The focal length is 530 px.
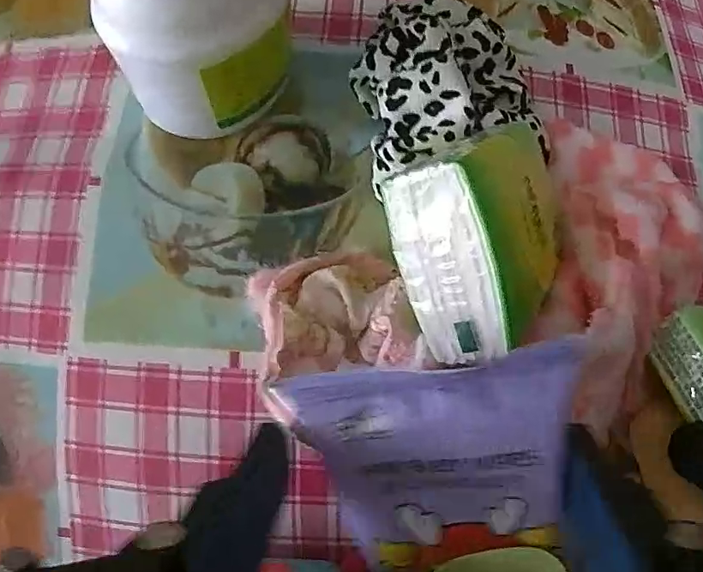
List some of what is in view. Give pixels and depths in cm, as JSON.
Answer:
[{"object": "wipes pack", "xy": [446, 463], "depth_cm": 10.8}]

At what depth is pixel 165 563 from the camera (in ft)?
0.24

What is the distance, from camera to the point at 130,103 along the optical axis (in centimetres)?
18.1

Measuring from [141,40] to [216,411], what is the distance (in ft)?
0.36

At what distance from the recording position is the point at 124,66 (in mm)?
131

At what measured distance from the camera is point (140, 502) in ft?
0.51

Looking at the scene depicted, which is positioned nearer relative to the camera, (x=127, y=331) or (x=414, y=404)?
(x=414, y=404)

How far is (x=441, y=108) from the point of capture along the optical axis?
15.1cm

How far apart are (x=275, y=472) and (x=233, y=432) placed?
0.191 feet

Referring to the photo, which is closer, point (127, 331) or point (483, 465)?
point (483, 465)

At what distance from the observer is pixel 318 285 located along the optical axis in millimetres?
150

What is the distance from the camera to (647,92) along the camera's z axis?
7.68 inches

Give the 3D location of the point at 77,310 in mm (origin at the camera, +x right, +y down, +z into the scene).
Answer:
(-95, 8, 165)

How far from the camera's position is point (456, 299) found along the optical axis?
11.3 cm

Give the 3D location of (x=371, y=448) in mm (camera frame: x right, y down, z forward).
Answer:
(4, 35, 112)

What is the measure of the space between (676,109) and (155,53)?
0.692 ft

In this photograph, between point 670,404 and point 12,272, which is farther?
point 12,272

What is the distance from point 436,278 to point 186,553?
0.07 m
